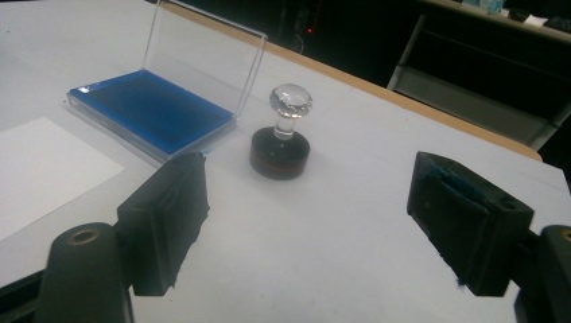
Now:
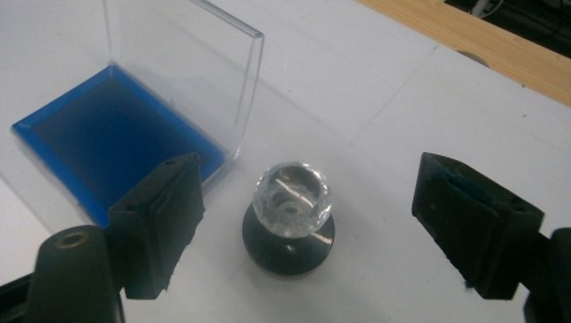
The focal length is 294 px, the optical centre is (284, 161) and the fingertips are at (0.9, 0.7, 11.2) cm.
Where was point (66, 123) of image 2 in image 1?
[113, 93]
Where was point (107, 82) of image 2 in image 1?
[139, 78]
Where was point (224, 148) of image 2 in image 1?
[230, 112]
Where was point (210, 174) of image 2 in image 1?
[221, 125]
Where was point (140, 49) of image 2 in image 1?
[168, 59]
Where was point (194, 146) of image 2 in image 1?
[208, 111]
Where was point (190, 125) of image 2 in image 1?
[205, 100]
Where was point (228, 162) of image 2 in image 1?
[233, 120]
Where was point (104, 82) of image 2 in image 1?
[137, 78]
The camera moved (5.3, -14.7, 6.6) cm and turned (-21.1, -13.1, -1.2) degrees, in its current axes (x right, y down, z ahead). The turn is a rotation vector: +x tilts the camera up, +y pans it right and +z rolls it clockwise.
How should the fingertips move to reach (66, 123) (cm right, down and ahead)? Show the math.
Same point in image 1: (113, 93)
Lens distortion: small
Corrected for the turn = (113, 93) rotated by (21.1, 13.1, 1.2) degrees = (177, -26)
Disparity in y = -26 - 123 = -149 px
Pixels from centre = -26 - 161 = -187 px
Depth = (focal length × move down - pixels from centre × move ahead) / disparity = (294 × (-14.7) - (-187) × 6.6) / (-149) = (-4321.8 - (-1234.2)) / (-149) = -3087.6 / (-149) = 20.7 cm
Right of the camera ≈ -15.6 cm
Down from the camera ≈ -2.7 cm
From the fingertips = (right, down, depth) - fingertips = (-15.6, -2.7, 20.7) - (0.9, 0.7, 11.2) = (-16.5, -3.4, 9.5) cm
Between the fingers? no
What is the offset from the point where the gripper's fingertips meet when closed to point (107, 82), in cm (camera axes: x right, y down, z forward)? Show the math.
Same point in image 1: (139, 78)
Lens distortion: small
Corrected for the turn = (139, 78) rotated by (21.1, 13.1, 1.2) degrees = (200, -48)
Disparity in y = -48 - 82 = -130 px
Pixels from centre = -48 - 161 = -209 px
Depth = (focal length × move down - pixels from centre × move ahead) / disparity = (294 × (-14.7) - (-209) × 6.6) / (-130) = (-4321.8 - (-1379.4)) / (-130) = -2942.4 / (-130) = 22.6 cm
Right of the camera ≈ -13.8 cm
Down from the camera ≈ -6.1 cm
From the fingertips = (right, down, depth) - fingertips = (-13.8, -6.1, 22.6) - (0.9, 0.7, 11.2) = (-14.7, -6.8, 11.4) cm
Between the fingers? no
